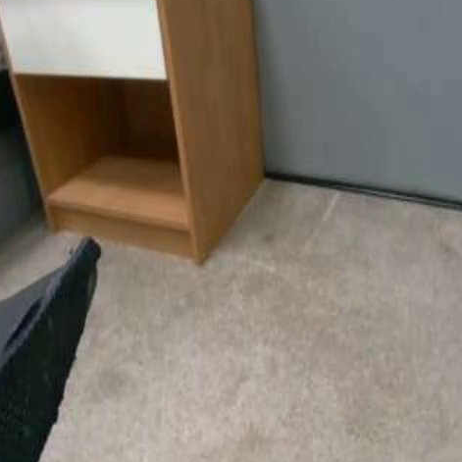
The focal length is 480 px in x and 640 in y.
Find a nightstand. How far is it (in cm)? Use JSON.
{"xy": [127, 26], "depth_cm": 77.1}
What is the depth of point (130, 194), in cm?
101.1
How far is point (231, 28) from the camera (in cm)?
92.7
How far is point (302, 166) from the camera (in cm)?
110.5
